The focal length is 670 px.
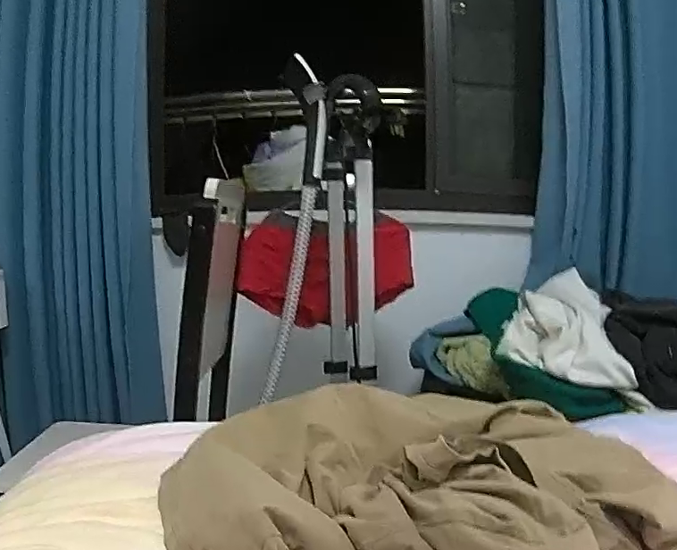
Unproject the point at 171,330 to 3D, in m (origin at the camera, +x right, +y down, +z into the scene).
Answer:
(-0.514, 0.162, 2.012)

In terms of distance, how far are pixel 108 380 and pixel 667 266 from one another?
1705 millimetres

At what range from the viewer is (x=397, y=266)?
1.538 m

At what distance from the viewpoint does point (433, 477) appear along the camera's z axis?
472 millimetres

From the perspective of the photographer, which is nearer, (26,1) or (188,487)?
(188,487)

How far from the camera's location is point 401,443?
538 mm

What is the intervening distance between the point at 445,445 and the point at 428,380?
1.182 m

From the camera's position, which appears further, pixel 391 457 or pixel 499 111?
pixel 499 111

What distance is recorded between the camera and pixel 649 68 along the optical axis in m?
1.733

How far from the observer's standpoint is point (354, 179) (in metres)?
1.299

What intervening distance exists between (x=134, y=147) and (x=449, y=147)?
94.2 centimetres

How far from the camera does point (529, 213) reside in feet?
6.204

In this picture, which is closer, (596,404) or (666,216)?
(596,404)

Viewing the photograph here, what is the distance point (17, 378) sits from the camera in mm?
1957

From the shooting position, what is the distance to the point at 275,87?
7.261 ft

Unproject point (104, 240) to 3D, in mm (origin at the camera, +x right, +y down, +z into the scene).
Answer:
(-699, -123, 1933)

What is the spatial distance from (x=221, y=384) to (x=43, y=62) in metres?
1.234
